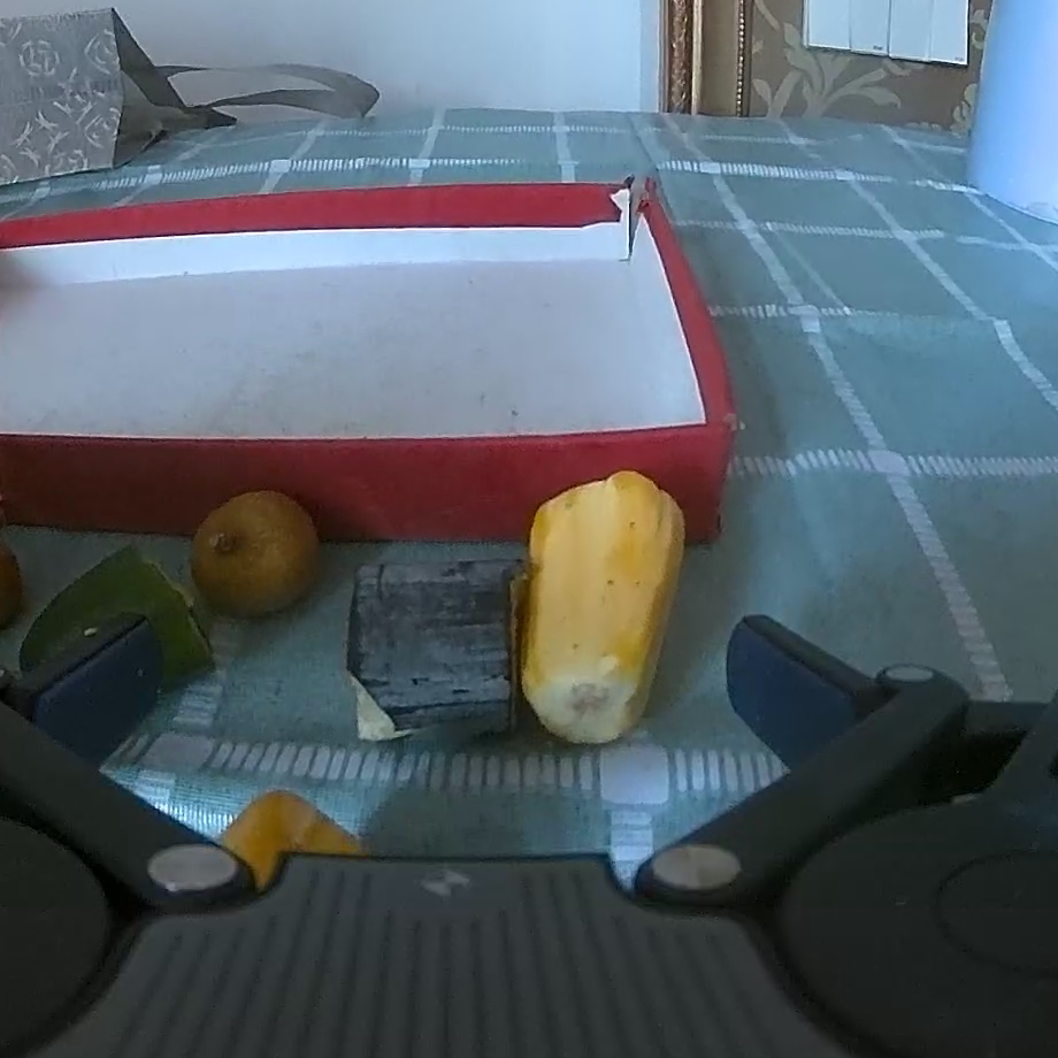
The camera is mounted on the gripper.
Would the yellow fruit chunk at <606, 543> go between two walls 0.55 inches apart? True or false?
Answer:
False
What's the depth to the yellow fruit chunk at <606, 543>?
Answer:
6 inches
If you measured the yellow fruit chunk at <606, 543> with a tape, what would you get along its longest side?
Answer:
2 inches
